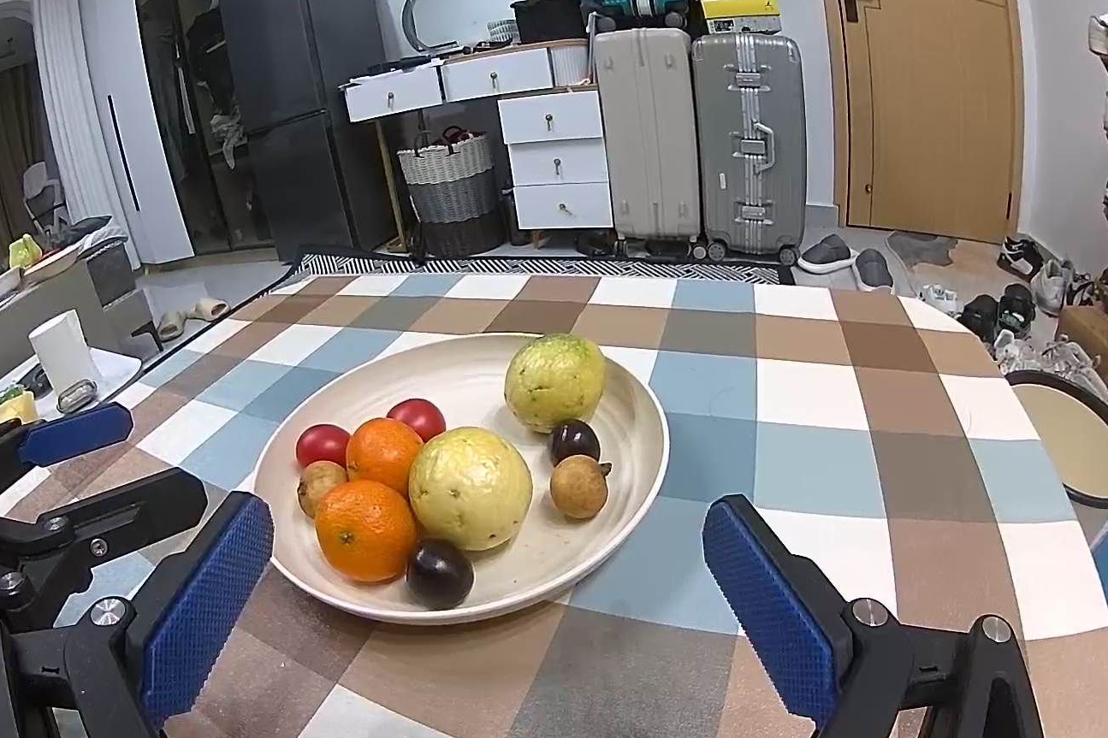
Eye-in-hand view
[request] Toward the white plate @ (551, 553): must the orange @ (366, 526) shift left or right in the frame?
A: left B: right
[reply] B
[request] Looking at the gripper camera image, is the large green fruit @ (471, 487) narrower than 8 centimetres?
A: Yes B: No
[reply] A
